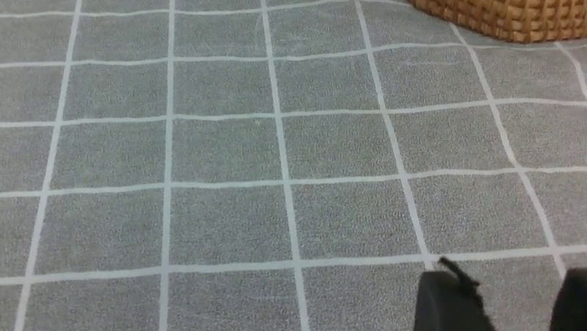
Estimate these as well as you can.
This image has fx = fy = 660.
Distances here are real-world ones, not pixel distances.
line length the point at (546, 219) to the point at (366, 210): 6.8 cm
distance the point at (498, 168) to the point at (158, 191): 13.7 cm
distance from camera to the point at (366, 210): 25.7 cm
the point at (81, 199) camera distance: 25.0 cm
